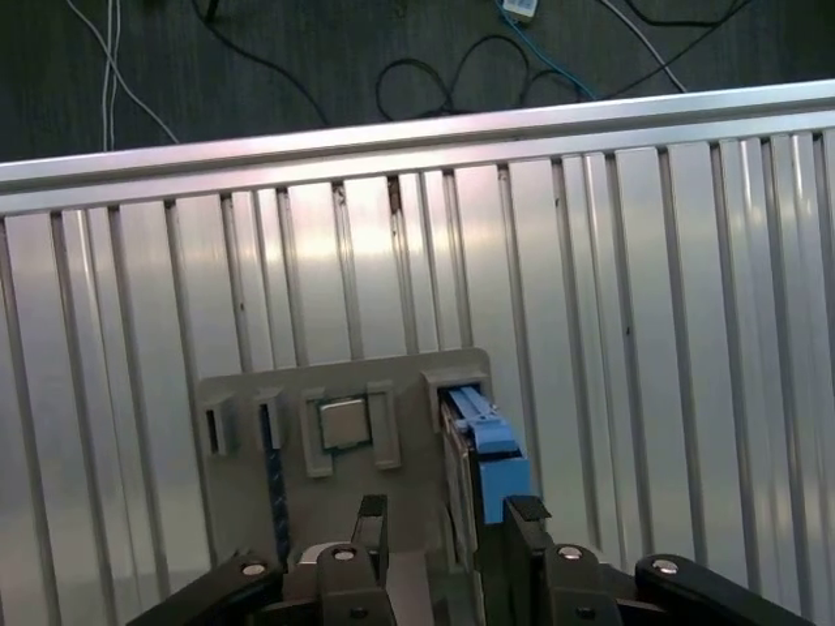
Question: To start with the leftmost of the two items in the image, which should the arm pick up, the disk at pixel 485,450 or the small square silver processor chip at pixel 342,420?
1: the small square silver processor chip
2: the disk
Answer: 1: the small square silver processor chip

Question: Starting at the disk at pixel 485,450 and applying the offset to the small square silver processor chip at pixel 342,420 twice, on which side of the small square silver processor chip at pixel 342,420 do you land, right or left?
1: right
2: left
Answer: 2: left

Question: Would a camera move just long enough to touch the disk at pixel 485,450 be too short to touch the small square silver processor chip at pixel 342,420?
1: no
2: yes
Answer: 2: yes

